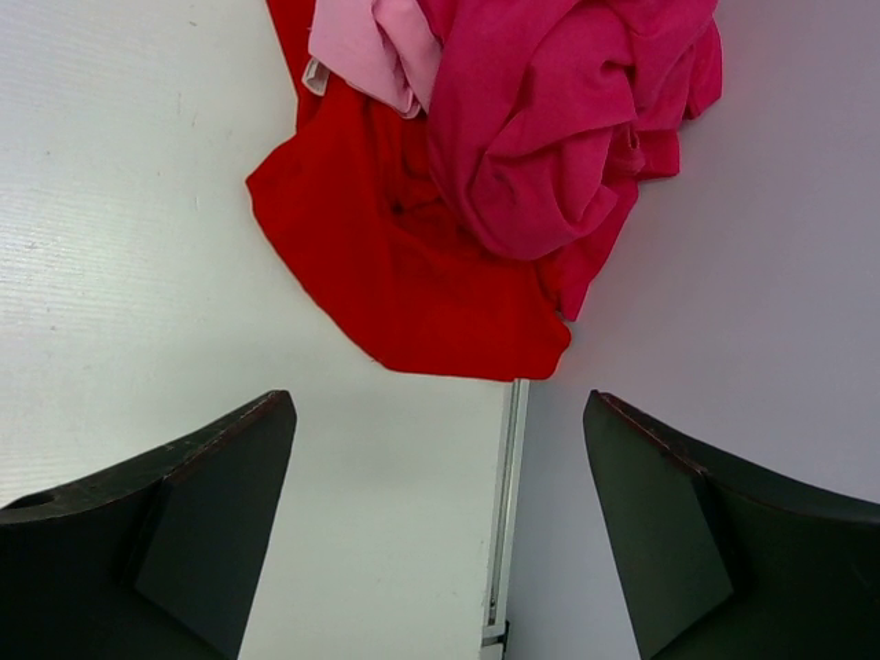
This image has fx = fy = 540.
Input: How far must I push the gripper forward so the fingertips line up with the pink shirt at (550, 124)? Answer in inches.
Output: 8.3
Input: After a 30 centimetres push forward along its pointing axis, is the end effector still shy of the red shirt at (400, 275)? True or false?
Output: false
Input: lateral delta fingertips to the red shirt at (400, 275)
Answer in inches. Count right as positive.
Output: -1.0
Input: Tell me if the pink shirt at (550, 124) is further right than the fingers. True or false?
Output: true
